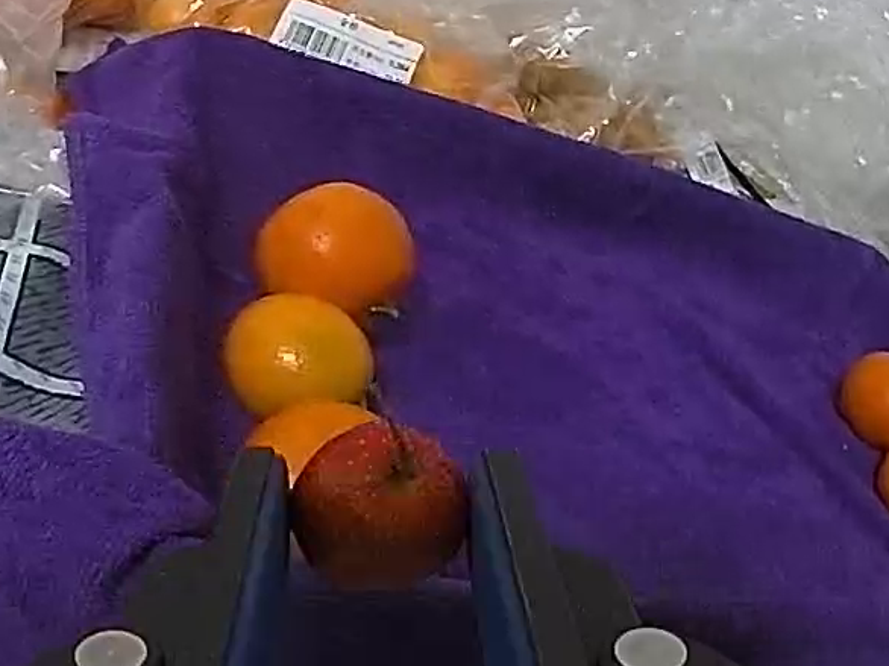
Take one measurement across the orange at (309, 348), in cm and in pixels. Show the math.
True span ≈ 3.2 cm
Endpoints: (225, 362), (364, 340)
Span in the image = √((364 - 225)² + (362 - 340)²) = 141 px
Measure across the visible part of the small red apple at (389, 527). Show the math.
True span ≈ 2.1 cm
Endpoints: (342, 432), (417, 582)
Span in the image = √((417 - 342)² + (582 - 432)²) = 168 px
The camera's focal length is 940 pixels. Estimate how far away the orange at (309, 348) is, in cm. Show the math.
Distance from the camera = focal length × true span / span in the image = 940 × 3.2 / 141 = 21.3 cm
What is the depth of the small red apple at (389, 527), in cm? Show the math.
Distance from the camera = focal length × true span / span in the image = 940 × 2.1 / 168 = 11.8 cm
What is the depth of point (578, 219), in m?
0.355
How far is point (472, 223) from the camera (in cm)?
33.5
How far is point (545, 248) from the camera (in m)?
0.345
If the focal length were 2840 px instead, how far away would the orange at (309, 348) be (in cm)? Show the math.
Distance from the camera = focal length × true span / span in the image = 2840 × 3.2 / 141 = 64.5 cm
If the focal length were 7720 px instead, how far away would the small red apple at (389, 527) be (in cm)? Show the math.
Distance from the camera = focal length × true span / span in the image = 7720 × 2.1 / 168 = 96.5 cm
